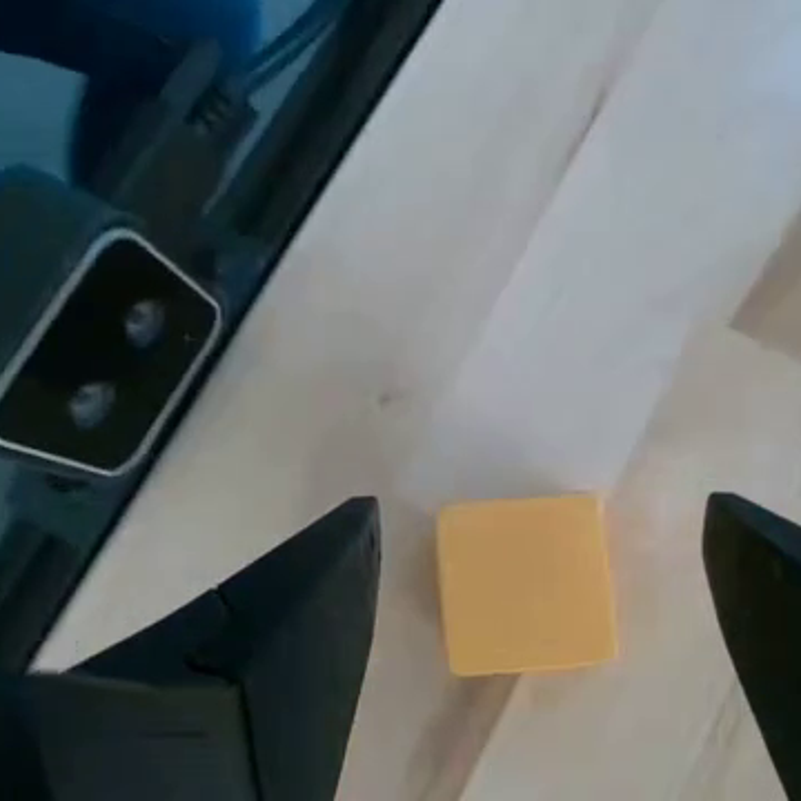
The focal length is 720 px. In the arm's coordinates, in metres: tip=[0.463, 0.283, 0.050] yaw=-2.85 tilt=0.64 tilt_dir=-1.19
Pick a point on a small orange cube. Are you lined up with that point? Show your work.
Small orange cube: pixel (526, 584)
Where the gripper would land if lowered vertically: (548, 536)
Gap right in the image ~ -0.004 m
Gap up in the image ~ -0.008 m
Image right, in the arm's axes = (cos(yaw), sin(yaw)) = (cos(-2.85), sin(-2.85)) = (-0.958, -0.287)
Image up, in the arm's axes = (-sin(yaw), cos(yaw)) = (0.287, -0.958)
Move = gap right * image right + gap up * image up = -0.004 * (-0.958, -0.287) + (-0.008) * (0.287, -0.958) = (0.002, 0.009) m
Goal = tip + move = (0.463, 0.283) + (0.002, 0.009) = (0.465, 0.292) m
Length of the move = sqrt(0.002**2 + 0.009**2) = 0.009 m
Lined up (within 0.02 m)? 0.009 < 0.02, so yes
